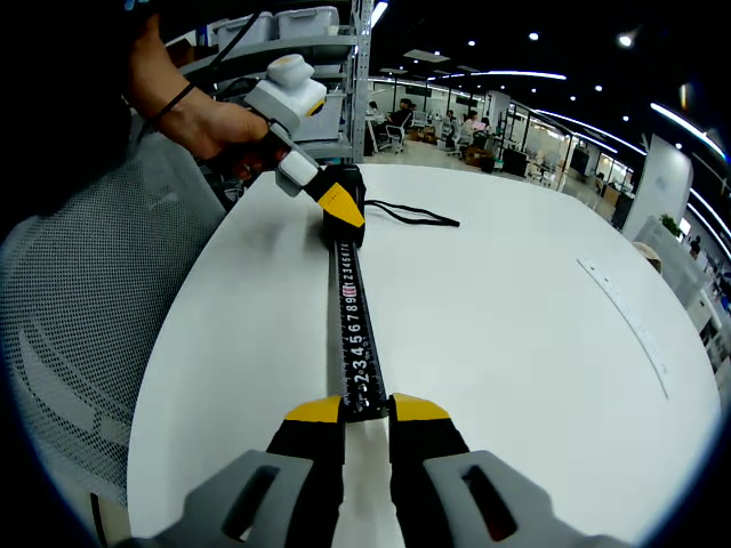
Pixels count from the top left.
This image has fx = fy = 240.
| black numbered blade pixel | 352,325 |
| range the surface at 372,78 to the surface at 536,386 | 674.2 centimeters |
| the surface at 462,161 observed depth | 404.1 centimeters |
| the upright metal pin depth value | not found |
